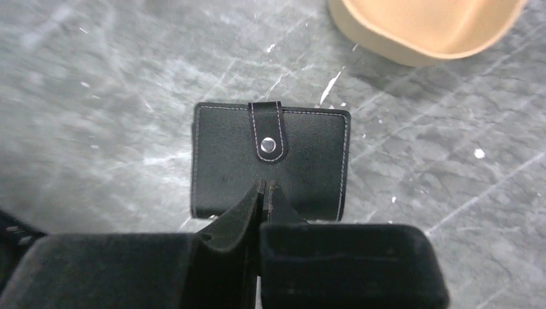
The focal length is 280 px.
### How far left or right should I steer the arm to line up with the tan tray seen at (422, 32)? No need to be exact.
10 cm to the right

### Is the gripper going to be short of the card holder seen at (264, 141) even after moving 4 cm in the direction it points? (yes/no)
yes

### Determine the axial distance between the fingertips and the tan tray seen at (422, 32). No need to be exact.
10 cm

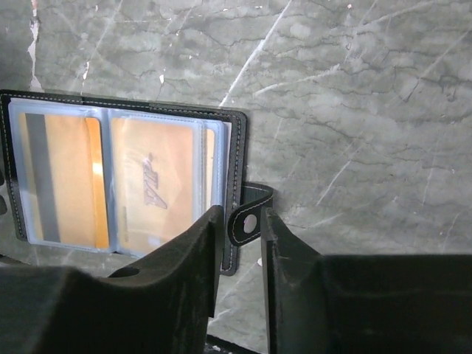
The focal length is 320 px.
### How far left or right should I steer the arm to line up with the black bifold card holder seen at (123, 166)? No need to be exact.
7 cm to the left

### Is the gripper going to be short of the black bifold card holder seen at (123, 166) even after moving 9 cm in the direction it points? (yes/no)
no

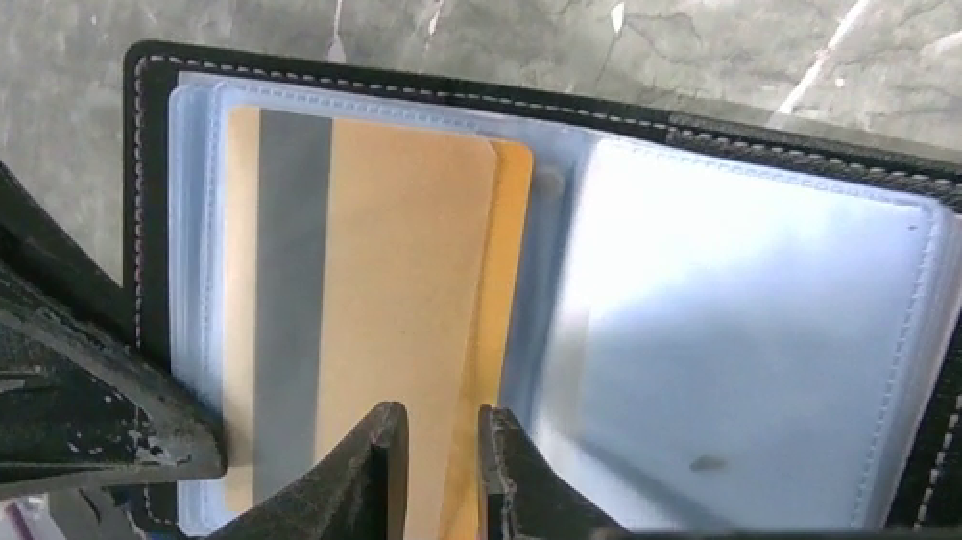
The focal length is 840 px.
### How far left or right should I steer the arm to line up with the black bifold card holder seen at (726, 293)? No need to be exact.
5 cm to the right

### Is the gripper going to be short of the black bifold card holder seen at (726, 293) even after moving 2 cm in the direction it points? (yes/no)
no

